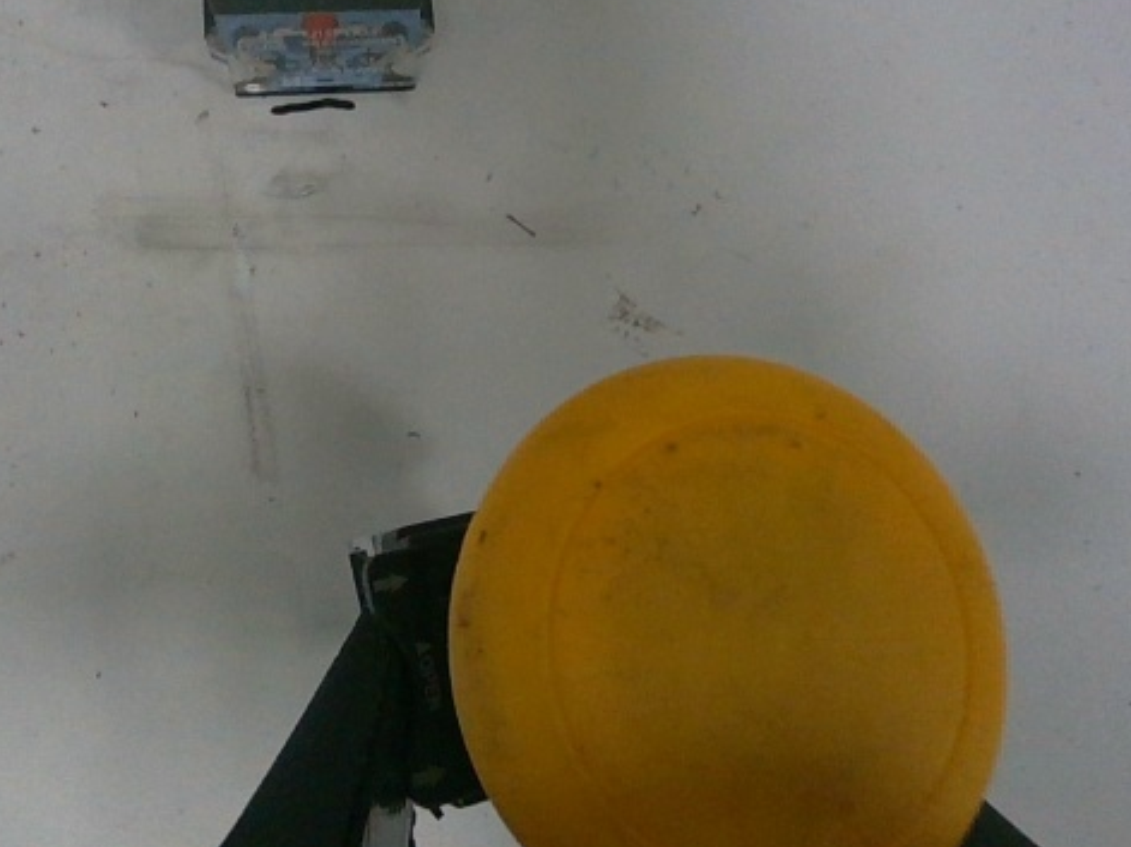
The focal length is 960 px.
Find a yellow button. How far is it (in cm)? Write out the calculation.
Pixel: (728, 634)
Edges: (452, 656), (1002, 656)
Apparent size = 1002 - 452 = 550 px
True size: about 3.8 cm
Distance from the camera = focal length * true size / apparent size = 960 * 3.8 / 550 = 6.6 cm
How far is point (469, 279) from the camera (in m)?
0.170
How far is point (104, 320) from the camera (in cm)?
16.4
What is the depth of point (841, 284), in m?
0.176
